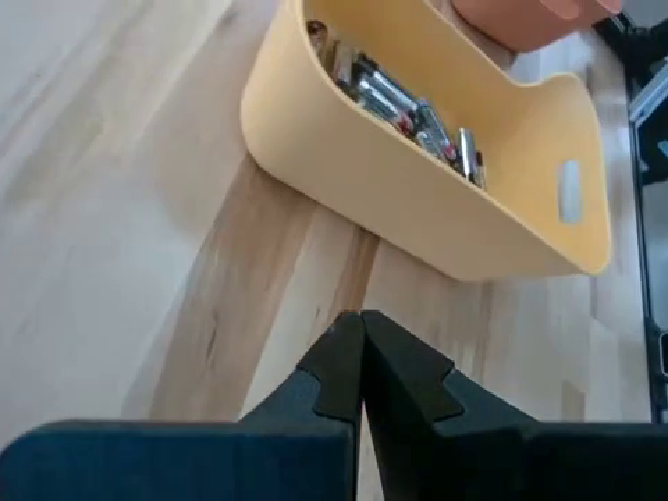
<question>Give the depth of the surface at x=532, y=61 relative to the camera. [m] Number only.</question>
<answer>0.447</answer>
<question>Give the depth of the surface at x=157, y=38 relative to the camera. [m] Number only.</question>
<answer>0.208</answer>
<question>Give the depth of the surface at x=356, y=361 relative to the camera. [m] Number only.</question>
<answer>0.077</answer>
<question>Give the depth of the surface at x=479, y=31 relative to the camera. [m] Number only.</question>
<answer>0.398</answer>
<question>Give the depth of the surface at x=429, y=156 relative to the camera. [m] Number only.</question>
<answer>0.163</answer>
